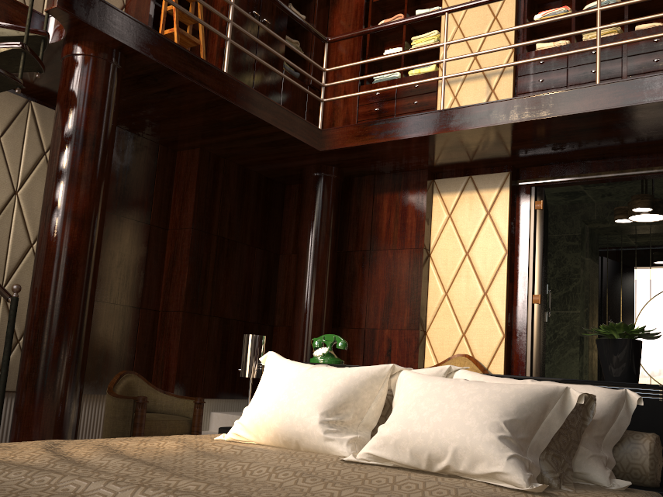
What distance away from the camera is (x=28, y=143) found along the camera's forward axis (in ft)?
13.8

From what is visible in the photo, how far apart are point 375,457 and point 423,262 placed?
11.0 feet

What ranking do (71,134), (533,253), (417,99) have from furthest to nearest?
1. (417,99)
2. (533,253)
3. (71,134)

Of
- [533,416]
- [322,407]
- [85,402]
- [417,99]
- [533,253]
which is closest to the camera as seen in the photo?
[533,416]

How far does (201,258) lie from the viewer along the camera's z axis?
5.05 meters

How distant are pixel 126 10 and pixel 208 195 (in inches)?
55.5

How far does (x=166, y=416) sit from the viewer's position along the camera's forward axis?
407 centimetres

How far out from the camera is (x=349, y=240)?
5.48m

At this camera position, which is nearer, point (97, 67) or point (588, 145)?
point (97, 67)

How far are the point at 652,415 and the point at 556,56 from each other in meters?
2.66

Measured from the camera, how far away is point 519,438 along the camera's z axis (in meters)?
1.69

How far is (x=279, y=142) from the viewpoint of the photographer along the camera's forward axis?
4859 millimetres

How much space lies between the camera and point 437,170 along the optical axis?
17.2ft

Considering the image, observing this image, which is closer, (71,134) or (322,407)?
(322,407)

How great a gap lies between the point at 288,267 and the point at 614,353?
3696 millimetres

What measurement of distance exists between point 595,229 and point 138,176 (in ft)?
13.4

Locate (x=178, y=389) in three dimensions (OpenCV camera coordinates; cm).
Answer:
(-108, 99, 481)

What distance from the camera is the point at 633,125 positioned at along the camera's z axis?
4.12 m

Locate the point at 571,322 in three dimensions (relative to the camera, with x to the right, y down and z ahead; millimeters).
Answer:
(2116, 656, 6069)

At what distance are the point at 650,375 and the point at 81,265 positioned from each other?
485cm

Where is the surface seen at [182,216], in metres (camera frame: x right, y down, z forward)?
(-1.10, -0.23, 5.06)

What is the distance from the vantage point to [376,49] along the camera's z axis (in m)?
6.13
